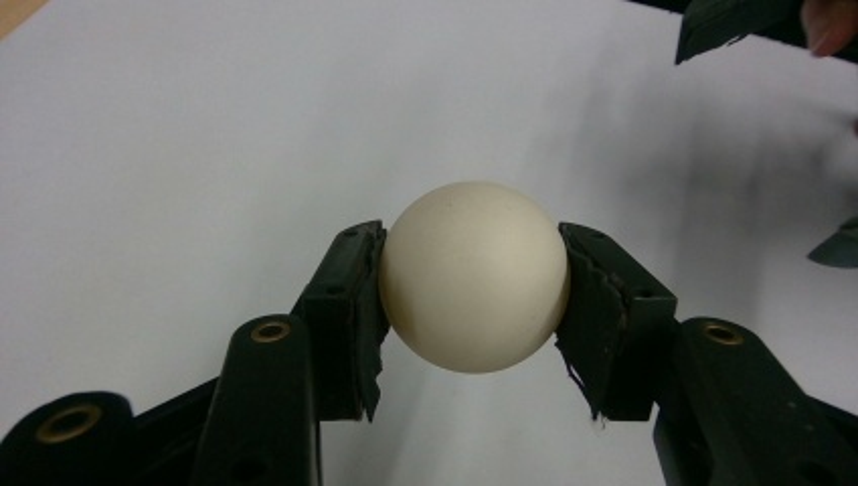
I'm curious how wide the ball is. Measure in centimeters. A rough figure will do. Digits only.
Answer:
3
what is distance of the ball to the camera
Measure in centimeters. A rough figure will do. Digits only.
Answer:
7
